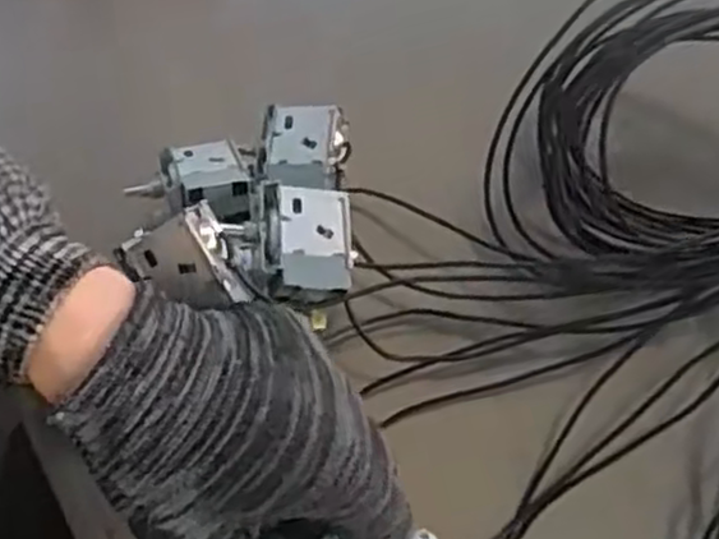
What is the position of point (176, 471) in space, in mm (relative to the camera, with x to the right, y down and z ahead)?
(-57, 63, 279)

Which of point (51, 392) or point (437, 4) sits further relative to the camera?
point (437, 4)

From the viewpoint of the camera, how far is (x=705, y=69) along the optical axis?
1.692 ft

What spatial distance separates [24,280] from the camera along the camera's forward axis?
10.94 inches

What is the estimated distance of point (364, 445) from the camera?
299 millimetres

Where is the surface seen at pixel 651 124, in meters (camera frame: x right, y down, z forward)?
(0.167, -0.084, 0.537)

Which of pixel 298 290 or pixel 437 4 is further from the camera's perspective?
pixel 437 4

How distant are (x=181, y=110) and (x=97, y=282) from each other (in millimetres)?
271

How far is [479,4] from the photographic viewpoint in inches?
20.80

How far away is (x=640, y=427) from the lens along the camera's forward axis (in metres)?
0.40

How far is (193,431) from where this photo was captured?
281 mm

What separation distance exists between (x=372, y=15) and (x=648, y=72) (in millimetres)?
159

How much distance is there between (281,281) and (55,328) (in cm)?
10.2

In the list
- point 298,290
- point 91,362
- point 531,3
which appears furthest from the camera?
point 531,3

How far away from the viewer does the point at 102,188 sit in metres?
0.55

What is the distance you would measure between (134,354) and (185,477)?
42mm

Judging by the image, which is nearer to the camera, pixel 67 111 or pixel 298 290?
pixel 298 290

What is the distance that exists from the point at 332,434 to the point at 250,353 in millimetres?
40

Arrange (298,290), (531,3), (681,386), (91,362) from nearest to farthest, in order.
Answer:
(91,362) < (298,290) < (681,386) < (531,3)

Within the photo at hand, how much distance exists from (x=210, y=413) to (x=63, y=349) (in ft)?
0.17

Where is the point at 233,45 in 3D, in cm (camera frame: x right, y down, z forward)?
(-7.6, -13.5, 53.2)

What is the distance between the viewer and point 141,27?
52.4 cm

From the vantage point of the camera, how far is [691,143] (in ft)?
1.75
